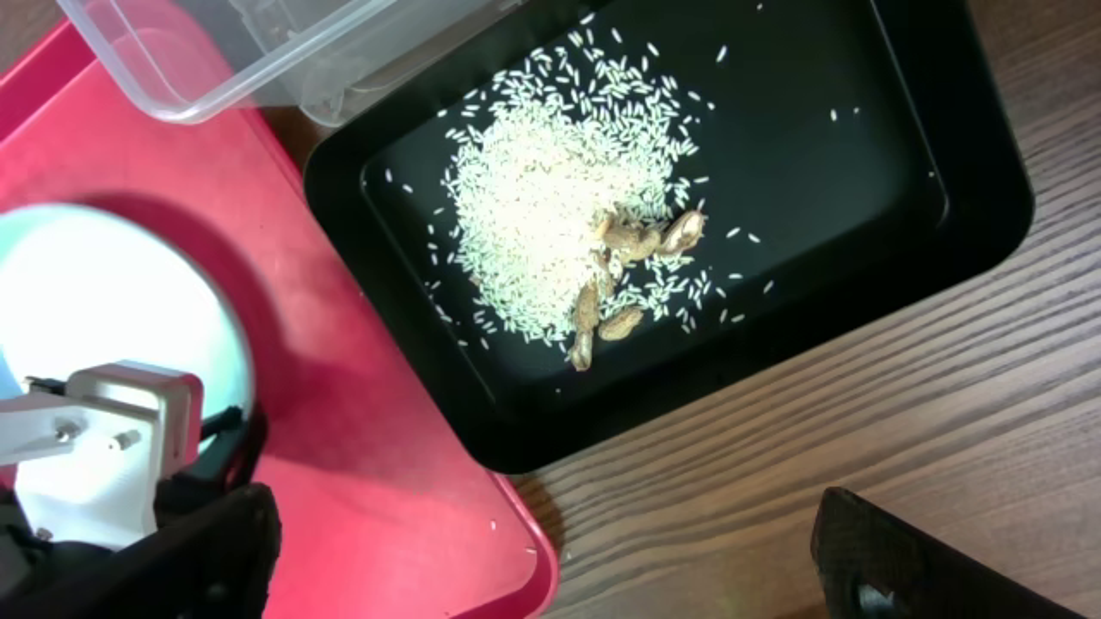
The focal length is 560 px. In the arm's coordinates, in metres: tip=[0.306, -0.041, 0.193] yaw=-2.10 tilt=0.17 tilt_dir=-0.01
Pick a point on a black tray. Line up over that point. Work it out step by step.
Black tray: pixel (881, 196)
Going straight down, the gripper lands at: (581, 270)
Gap right in the picture: about 0.140 m
Gap up in the picture: about 0.039 m
Picture right, in the arm's axes = (cos(yaw), sin(yaw)) = (cos(-2.10), sin(-2.10)) = (-0.505, -0.863)
Picture up, in the arm's axes = (-sin(yaw), cos(yaw)) = (0.863, -0.505)
Move = gap right * picture right + gap up * picture up = 0.140 * (-0.505, -0.863) + 0.039 * (0.863, -0.505) = (-0.037, -0.141) m
New position = tip + move = (0.306, -0.041) + (-0.037, -0.141) = (0.269, -0.182) m
Length of the move = sqrt((-0.037)^2 + (-0.141)^2) = 0.146 m
Lined up to begin with (within 0.02 m)? 0.146 >= 0.02, so no
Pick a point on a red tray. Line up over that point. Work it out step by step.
Red tray: pixel (415, 542)
Going straight down, the gripper lands at: (581, 270)
Gap right in the picture: about -0.103 m
Gap up in the picture: about -0.183 m
Picture right, in the arm's axes = (cos(yaw), sin(yaw)) = (cos(-2.10), sin(-2.10)) = (-0.505, -0.863)
Picture up, in the arm's axes = (-sin(yaw), cos(yaw)) = (0.863, -0.505)
Move = gap right * picture right + gap up * picture up = -0.103 * (-0.505, -0.863) + (-0.183) * (0.863, -0.505) = (-0.106, 0.181) m
New position = tip + move = (0.306, -0.041) + (-0.106, 0.181) = (0.200, 0.140) m
Length of the move = sqrt((-0.106)^2 + 0.181^2) = 0.210 m
Lined up to begin with (within 0.02 m)? 0.210 >= 0.02, so no
